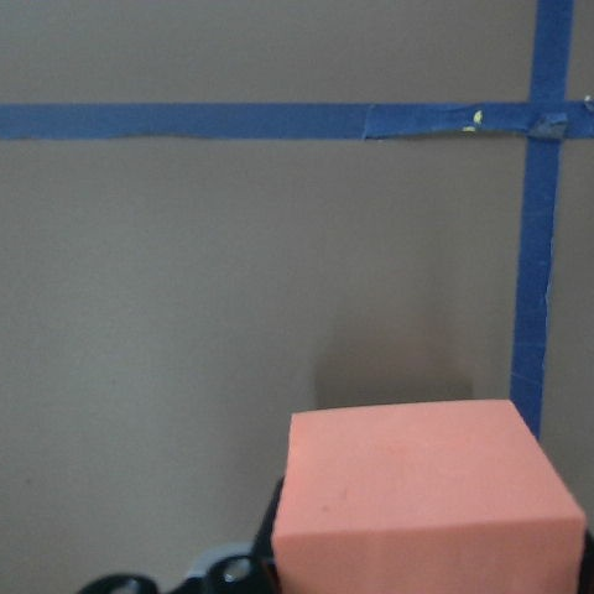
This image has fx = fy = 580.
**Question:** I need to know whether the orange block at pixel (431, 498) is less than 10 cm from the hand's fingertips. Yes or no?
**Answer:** Yes.

